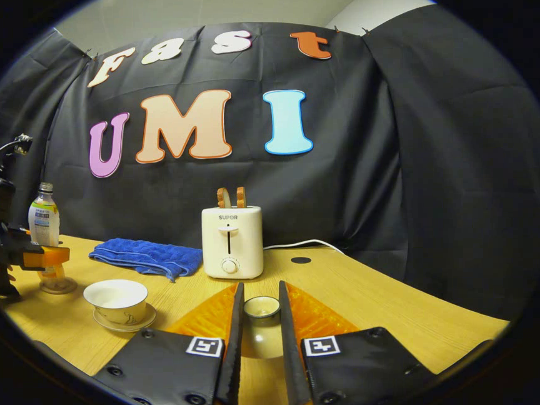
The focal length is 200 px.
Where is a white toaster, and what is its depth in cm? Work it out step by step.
Position in the image: (232, 242)
Opposite edges: (203, 244), (262, 241)
Size in the image = √((262 − 203)² + (244 − 241)²) = 59 px
Real size ≈ 12.7 cm
Depth = focal length × real size / size in the image = 200 × 12.7 / 59 = 43.1 cm
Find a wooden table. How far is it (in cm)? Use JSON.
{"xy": [363, 299], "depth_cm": 26.0}
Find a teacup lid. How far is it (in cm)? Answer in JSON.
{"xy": [262, 308], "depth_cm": 11.7}
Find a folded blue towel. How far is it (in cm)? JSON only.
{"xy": [145, 257], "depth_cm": 42.4}
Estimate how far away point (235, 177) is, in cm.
70.0
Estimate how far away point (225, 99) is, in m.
0.69
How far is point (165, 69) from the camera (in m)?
0.67
